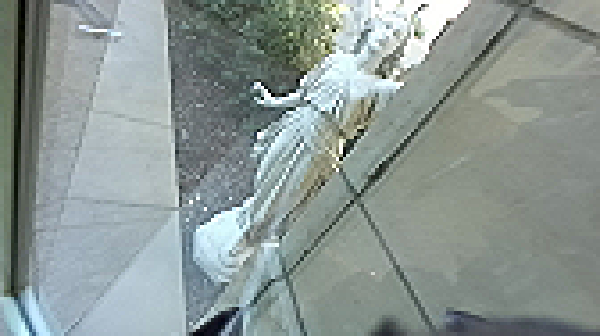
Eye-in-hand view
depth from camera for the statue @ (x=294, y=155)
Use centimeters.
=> 110.8 centimeters
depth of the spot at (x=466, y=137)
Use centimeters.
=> 45.2 centimeters
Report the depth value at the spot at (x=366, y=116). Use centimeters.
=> 100.7 centimeters
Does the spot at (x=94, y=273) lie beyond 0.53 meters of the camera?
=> yep
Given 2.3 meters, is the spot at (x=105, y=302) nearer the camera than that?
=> yep
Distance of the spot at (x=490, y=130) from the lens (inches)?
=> 16.8 inches
